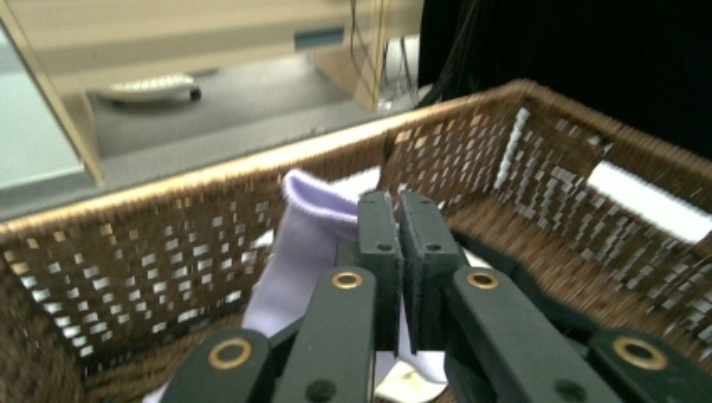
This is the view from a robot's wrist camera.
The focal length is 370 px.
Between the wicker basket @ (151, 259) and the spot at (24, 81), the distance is 122.4 cm.
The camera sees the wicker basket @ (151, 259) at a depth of 21.1 cm.
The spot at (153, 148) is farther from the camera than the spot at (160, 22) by 32.5 cm.
